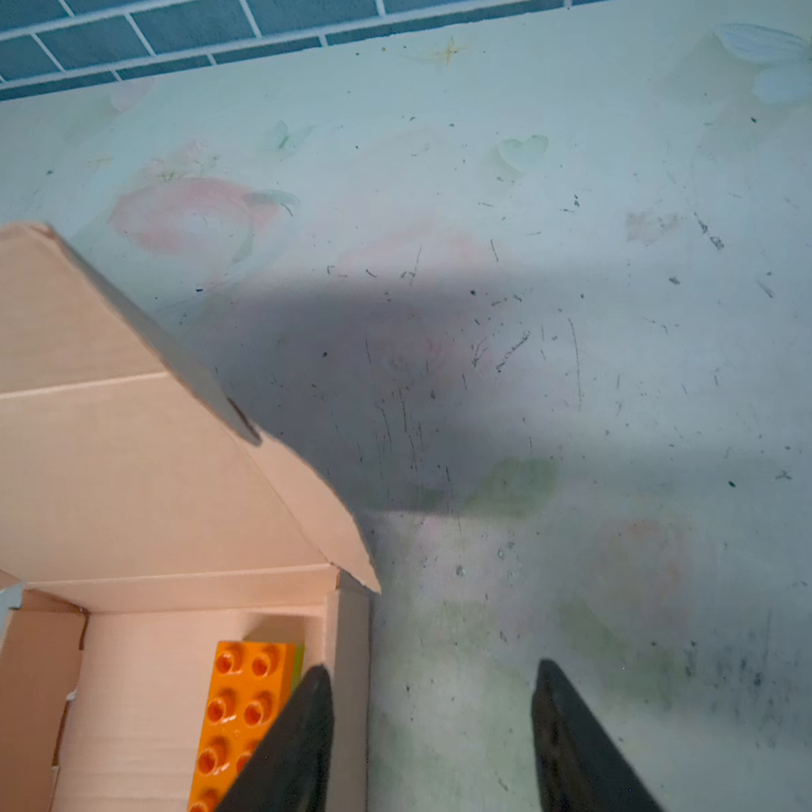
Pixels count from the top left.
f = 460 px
to bring the box @ (1, 438) to the orange toy brick @ (258, 669), closer to camera or farther from camera?
A: farther
B: closer
Answer: A
In which horizontal direction must the box @ (1, 438) be translated to be centred in the frame?
A: right
B: left
Answer: A
In the camera image, which side of the gripper is the orange toy brick @ (258, 669) on: left or right?
A: left
B: right
Answer: A
The orange toy brick @ (258, 669) doesn't move. Which direction in the frame, up or down, does the box @ (1, 438) have to travel to reach it?
A: down
B: up
Answer: A
